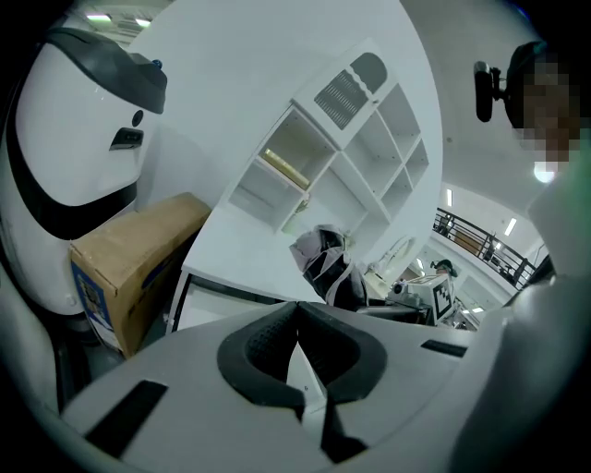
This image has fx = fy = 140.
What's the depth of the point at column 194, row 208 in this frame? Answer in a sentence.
The estimated depth of the point at column 194, row 208 from the camera is 57.2 centimetres.
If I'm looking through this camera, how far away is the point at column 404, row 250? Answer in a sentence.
The camera sees the point at column 404, row 250 at a depth of 181.5 centimetres.
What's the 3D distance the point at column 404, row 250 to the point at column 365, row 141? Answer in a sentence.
The distance from the point at column 404, row 250 to the point at column 365, row 141 is 175.7 centimetres.
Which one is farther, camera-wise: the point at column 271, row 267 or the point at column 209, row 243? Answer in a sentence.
Of the point at column 271, row 267 and the point at column 209, row 243, the more remote from the camera is the point at column 271, row 267.
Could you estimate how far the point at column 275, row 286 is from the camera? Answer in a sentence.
The range from the camera to the point at column 275, row 286 is 36.1 centimetres.
